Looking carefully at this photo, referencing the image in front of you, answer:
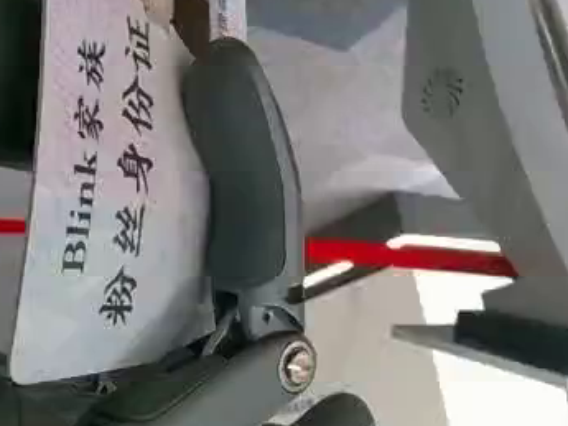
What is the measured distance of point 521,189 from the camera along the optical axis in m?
1.154

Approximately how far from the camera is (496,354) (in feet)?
3.403

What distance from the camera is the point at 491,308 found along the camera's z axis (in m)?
1.174

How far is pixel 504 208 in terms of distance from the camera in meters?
1.176

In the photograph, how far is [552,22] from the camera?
5.418ft
